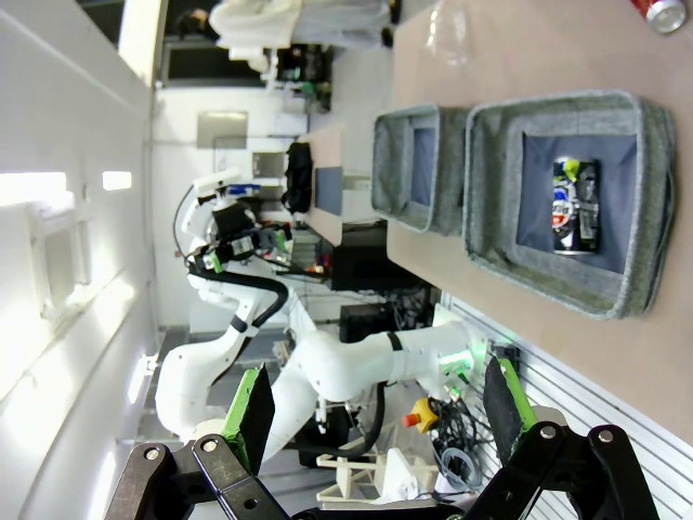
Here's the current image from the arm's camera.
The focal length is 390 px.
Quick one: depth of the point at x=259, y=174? 616.5 cm
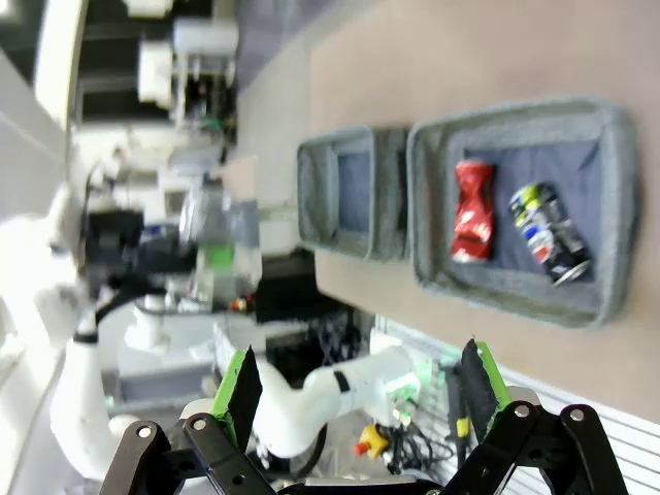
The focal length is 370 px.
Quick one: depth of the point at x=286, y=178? 345.6 cm
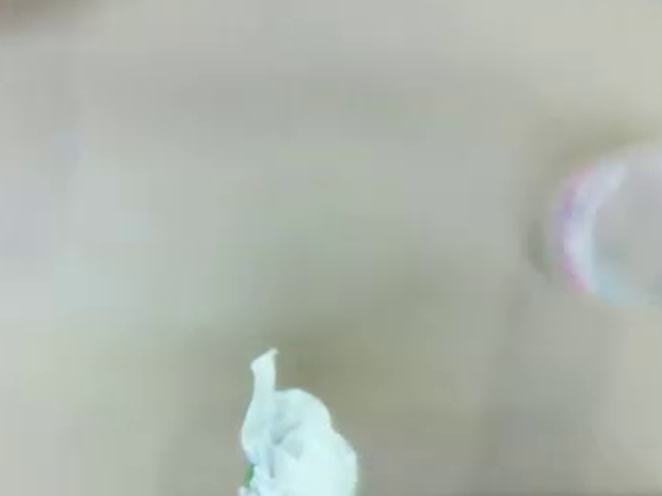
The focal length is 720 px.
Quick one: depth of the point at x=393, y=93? 28.9 cm
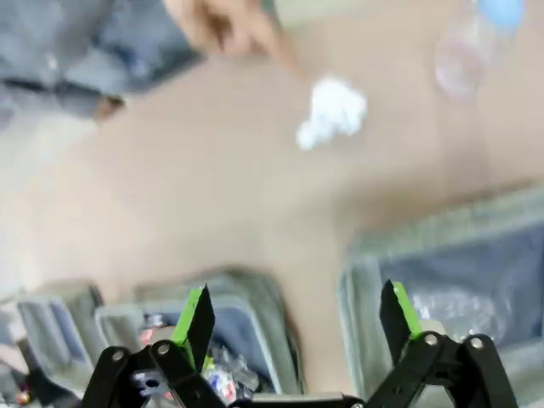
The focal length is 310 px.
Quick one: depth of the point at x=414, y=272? 31.8 cm
